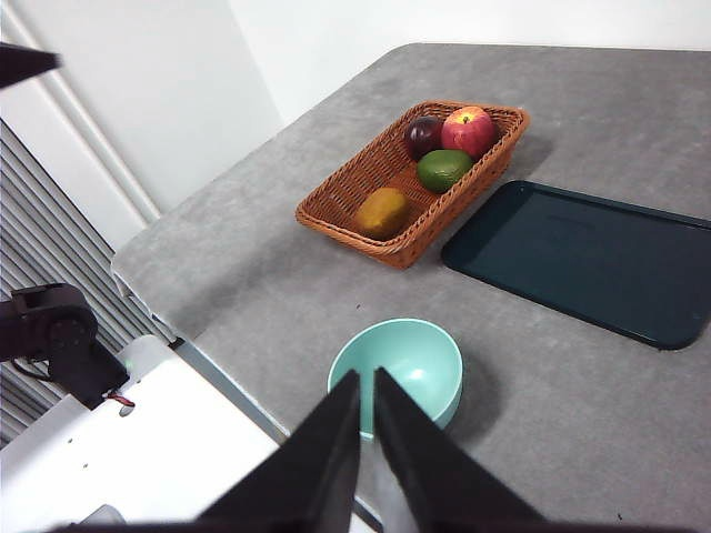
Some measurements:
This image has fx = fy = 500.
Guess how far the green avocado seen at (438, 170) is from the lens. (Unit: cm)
Roughly 62.8 centimetres from the viewpoint.
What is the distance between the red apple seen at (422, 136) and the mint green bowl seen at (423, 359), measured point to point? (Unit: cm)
About 33.7 centimetres apart.
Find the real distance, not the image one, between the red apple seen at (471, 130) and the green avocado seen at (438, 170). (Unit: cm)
Just about 6.7 centimetres.
